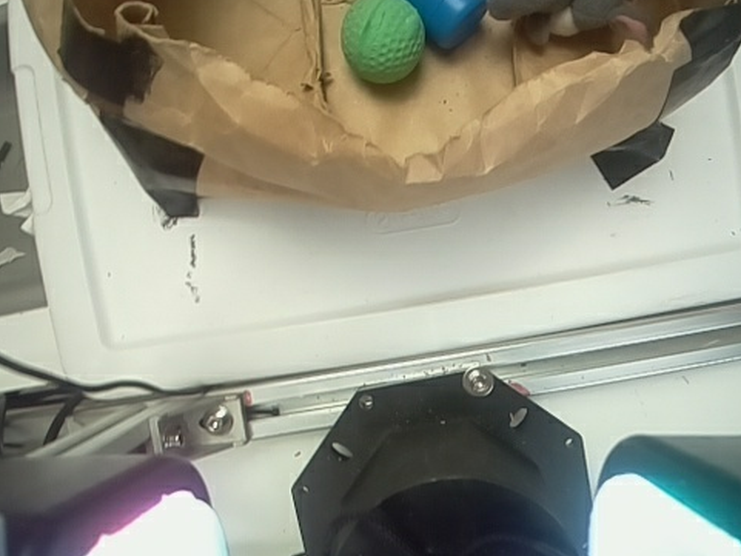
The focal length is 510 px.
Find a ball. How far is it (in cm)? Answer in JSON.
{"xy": [384, 37], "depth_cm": 22.8}
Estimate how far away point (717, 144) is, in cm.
25.4
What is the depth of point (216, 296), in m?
0.256
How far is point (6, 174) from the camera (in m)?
0.261
